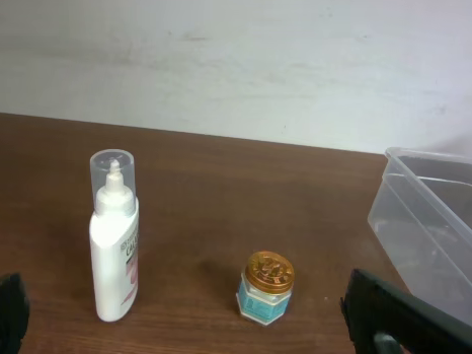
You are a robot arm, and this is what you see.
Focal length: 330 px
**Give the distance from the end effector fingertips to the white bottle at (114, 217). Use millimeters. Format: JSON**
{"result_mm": 140}

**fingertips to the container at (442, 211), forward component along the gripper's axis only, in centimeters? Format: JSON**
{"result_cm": 17.9}

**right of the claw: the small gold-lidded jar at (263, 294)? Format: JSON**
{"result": true}

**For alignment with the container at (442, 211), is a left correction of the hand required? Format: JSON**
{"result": false}

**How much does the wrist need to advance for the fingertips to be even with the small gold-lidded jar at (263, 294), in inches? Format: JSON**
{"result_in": 4.8}

